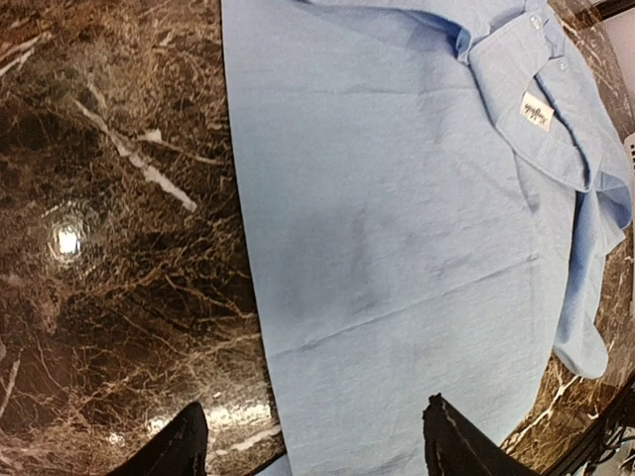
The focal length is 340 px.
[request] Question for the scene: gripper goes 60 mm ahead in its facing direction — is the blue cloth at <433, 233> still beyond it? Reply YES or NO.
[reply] YES
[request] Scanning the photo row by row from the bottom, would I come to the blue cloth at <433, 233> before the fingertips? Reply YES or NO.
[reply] NO.
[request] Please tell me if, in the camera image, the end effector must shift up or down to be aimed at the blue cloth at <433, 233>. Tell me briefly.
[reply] Up, in the camera frame.
